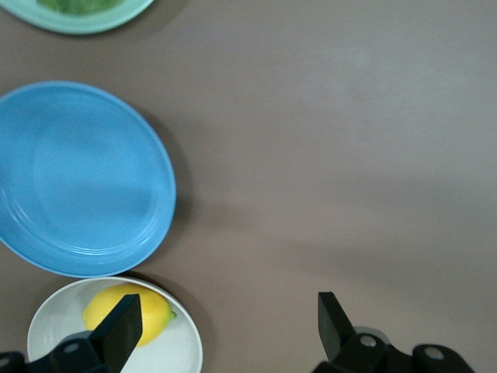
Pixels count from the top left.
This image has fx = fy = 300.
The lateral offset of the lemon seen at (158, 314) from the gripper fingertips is 8.7 cm left.
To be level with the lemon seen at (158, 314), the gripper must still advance 14.9 cm.
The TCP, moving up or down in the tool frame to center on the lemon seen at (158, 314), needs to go 9.4 cm down.
